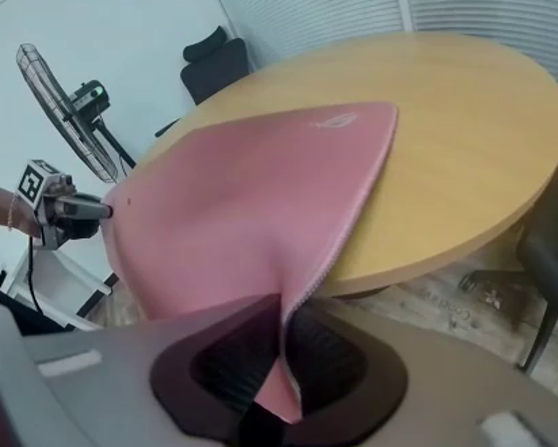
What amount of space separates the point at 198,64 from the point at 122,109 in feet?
2.010

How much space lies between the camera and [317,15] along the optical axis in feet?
2.083

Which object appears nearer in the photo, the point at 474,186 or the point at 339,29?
the point at 474,186

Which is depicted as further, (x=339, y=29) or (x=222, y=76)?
(x=222, y=76)

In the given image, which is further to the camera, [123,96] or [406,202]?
[123,96]

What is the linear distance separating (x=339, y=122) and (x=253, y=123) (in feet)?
0.435

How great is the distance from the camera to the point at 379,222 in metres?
0.115

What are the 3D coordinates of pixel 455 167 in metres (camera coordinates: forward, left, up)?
(0.112, -0.124, 0.036)

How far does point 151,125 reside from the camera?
4.085 ft

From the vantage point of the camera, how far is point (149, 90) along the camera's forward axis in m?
1.114

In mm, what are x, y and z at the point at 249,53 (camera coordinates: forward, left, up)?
(1107, 211, 1148)

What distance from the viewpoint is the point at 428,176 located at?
0.118 meters

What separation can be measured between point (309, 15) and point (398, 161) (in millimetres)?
1049

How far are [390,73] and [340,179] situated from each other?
0.270 m

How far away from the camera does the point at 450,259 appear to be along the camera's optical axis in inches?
3.59

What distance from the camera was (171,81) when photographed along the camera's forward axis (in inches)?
46.00

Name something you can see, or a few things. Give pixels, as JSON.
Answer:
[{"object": "standing fan", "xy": [68, 119]}]

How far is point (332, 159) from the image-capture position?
0.145 m
